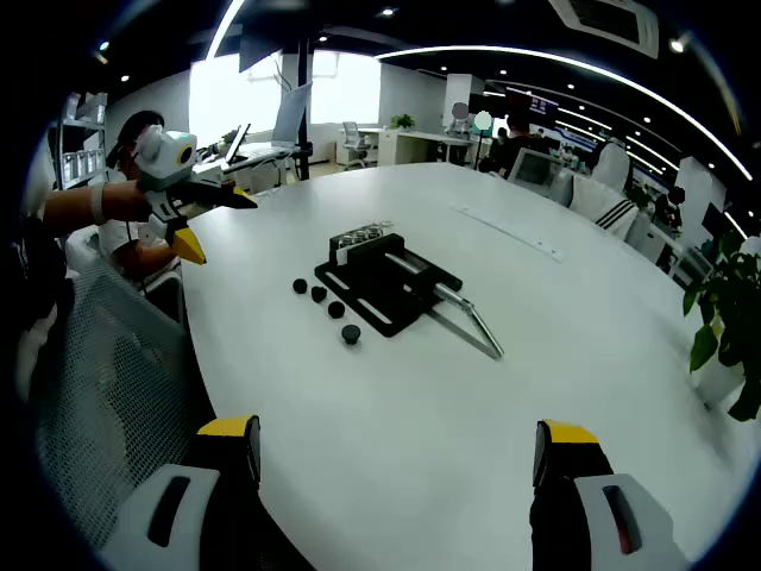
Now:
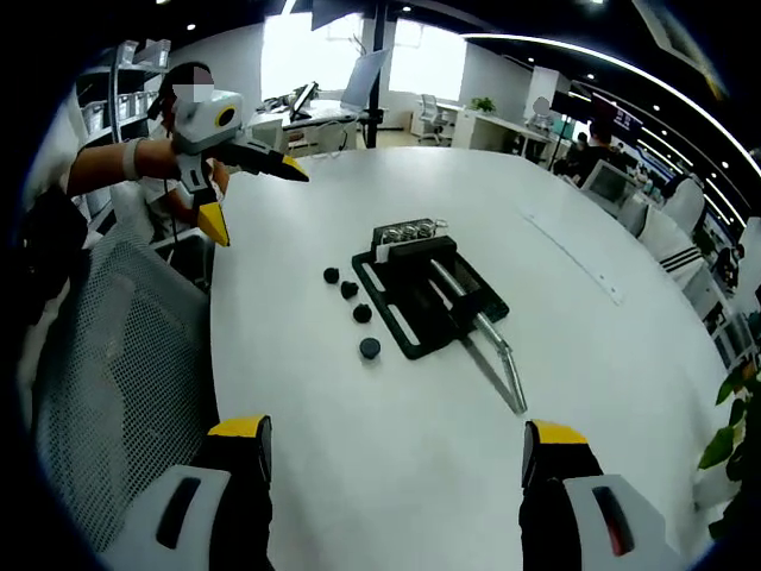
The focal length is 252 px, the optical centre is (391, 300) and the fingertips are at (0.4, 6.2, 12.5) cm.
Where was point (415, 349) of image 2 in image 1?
[390, 327]
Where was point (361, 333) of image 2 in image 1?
[339, 324]
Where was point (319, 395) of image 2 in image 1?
[308, 388]
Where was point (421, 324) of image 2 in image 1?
[389, 307]
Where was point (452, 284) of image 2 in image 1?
[407, 267]
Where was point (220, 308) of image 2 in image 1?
[201, 332]
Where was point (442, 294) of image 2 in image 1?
[401, 281]
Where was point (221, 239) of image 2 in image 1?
[198, 258]
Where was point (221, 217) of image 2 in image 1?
[196, 239]
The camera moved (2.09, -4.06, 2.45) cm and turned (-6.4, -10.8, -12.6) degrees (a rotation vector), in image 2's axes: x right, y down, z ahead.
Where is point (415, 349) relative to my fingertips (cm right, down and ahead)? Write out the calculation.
Same point in image 1: (390, 327)
Lens distortion: small
Without the rotation = (390, 327) rotated by (6.4, 10.8, 12.6) degrees = (435, 303)
Disparity in y = 303 - 349 = -46 px
Pixels from centre = 303 - 300 = 3 px
Depth = (focal length * move down - pixels from centre * move ahead) / disparity = (252 * (-4.06) - 3 * 2.45) / (-46) = (-1023.12 - 7.35) / (-46) = -1030.47 / (-46) = 22.4 cm
Right of the camera = (x - centre x) * depth / focal length = (415 - 391) * 22.4 / 252 = 2.1 cm
Down from the camera = (y - centre y) * depth / focal length = (349 - 300) * 22.4 / 252 = 4.4 cm
Offset = (right, down, depth) - fingertips = (2.1, 4.4, 22.4) - (0.4, 6.2, 12.5) = (1.7, -1.8, 9.9) cm
Between the fingers? no
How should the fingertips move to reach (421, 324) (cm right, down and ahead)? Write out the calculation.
Same point in image 1: (389, 307)
Lens distortion: small
Without the rotation = (389, 307) rotated by (6.4, 10.8, 12.6) degrees = (438, 284)
Disparity in y = 284 - 324 = -40 px
Pixels from centre = 284 - 300 = -16 px
Depth = (focal length * move down - pixels from centre * move ahead) / disparity = (252 * (-4.06) - (-16) * 2.45) / (-40) = (-1023.12 - (-39.2)) / (-40) = -983.92 / (-40) = 24.6 cm
Right of the camera = (x - centre x) * depth / focal length = (421 - 391) * 24.6 / 252 = 2.9 cm
Down from the camera = (y - centre y) * depth / focal length = (324 - 300) * 24.6 / 252 = 2.3 cm
Offset = (right, down, depth) - fingertips = (2.9, 2.3, 24.6) - (0.4, 6.2, 12.5) = (2.5, -3.9, 12.1) cm
Between the fingers? no
